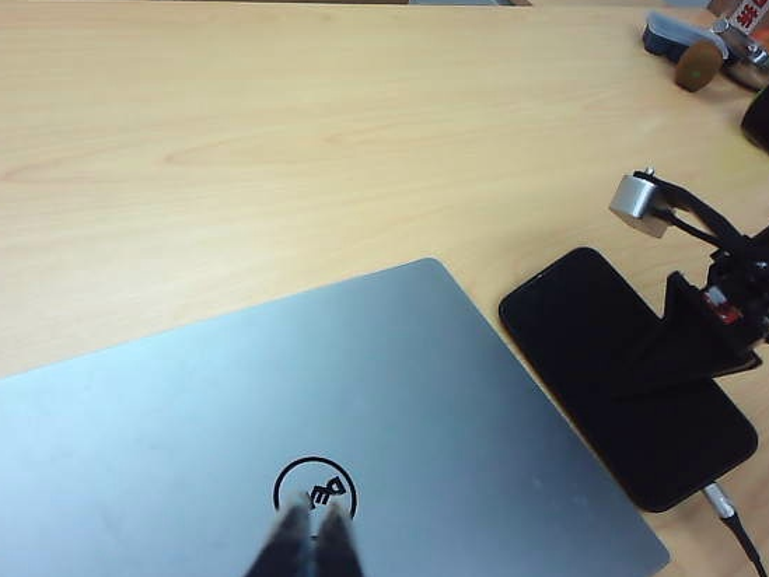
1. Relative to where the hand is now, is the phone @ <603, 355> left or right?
right
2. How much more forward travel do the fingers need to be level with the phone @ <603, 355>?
around 0.277m
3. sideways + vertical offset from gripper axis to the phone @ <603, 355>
0.156m right, then 0.171m down
